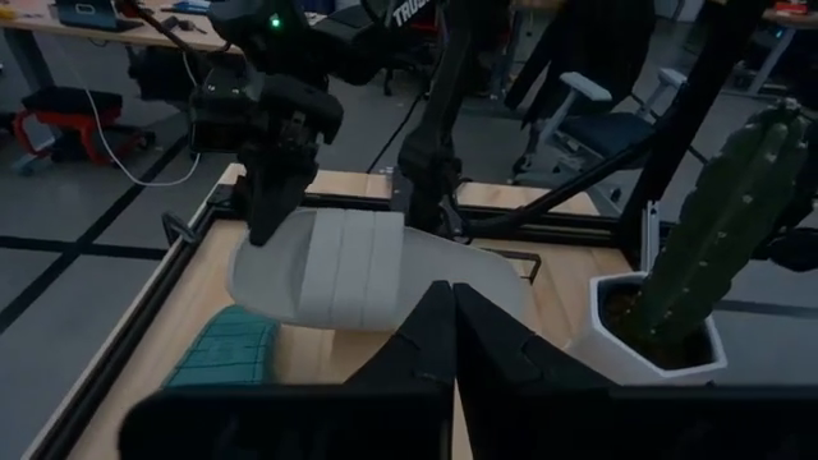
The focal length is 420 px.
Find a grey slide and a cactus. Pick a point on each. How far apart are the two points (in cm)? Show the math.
Grey slide: at (358, 267), depth ~ 32.9 cm
Cactus: at (722, 219), depth ~ 33.8 cm
Gap in the image plane ~ 30.2 cm
Depth gap = 33.8 - 32.9 = 0.9 cm
Distance = sqrt(gap in the image plane**2 + depth gap**2) = sqrt(30.2**2 + 0.9**2) = 30.2 cm
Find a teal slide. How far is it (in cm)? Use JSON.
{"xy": [230, 352], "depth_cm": 43.3}
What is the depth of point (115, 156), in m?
2.714
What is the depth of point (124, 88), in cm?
304.5
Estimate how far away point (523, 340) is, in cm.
7.2
